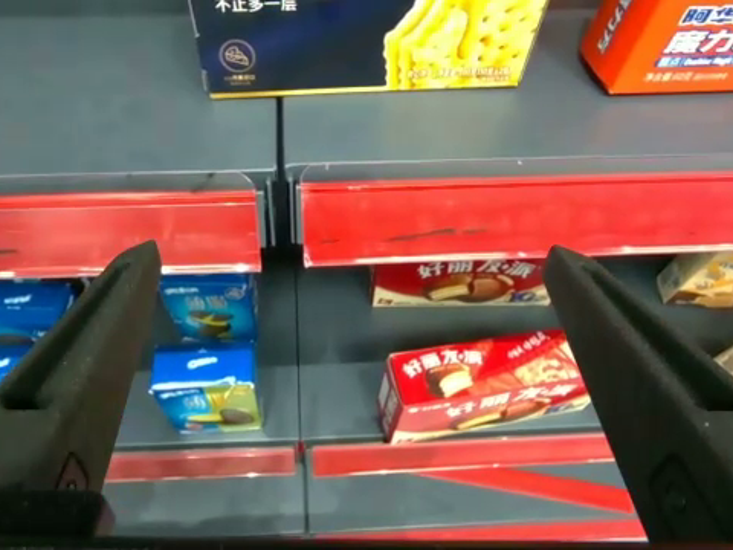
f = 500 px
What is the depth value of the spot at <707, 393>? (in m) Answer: 0.088 m
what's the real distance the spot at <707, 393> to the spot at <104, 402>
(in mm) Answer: 104 mm
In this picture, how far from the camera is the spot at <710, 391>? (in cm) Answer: 8.7 cm
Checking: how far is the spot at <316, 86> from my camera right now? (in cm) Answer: 24.5 cm
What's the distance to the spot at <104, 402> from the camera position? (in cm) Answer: 8.6 cm
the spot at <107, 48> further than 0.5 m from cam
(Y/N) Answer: N
